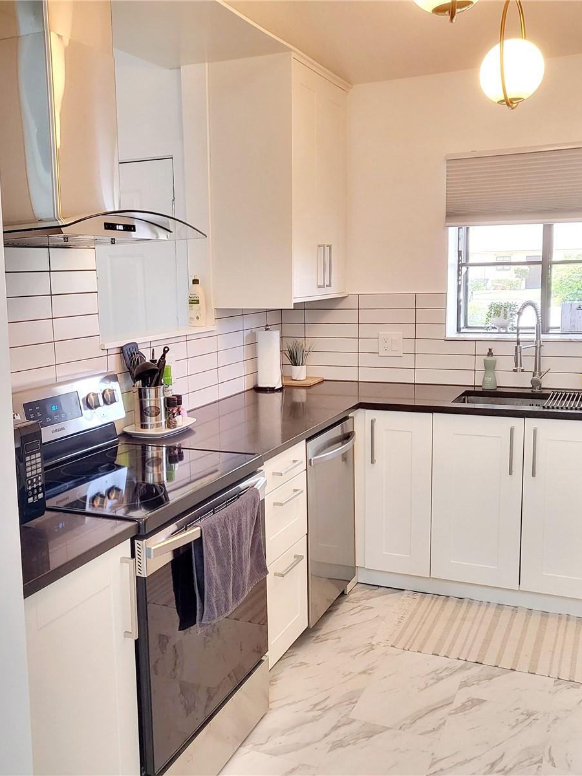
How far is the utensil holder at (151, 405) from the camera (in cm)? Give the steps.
Opposite edges: (150, 387), (152, 430)
True span ~ 16.9 cm
Span in the image = sqrt((152 - 150)**2 + (430 - 387)**2) = 43 px
Focal length ~ 780 px
Depth = focal length * true span / span in the image = 780 * 16.9 / 43 = 306.6 cm
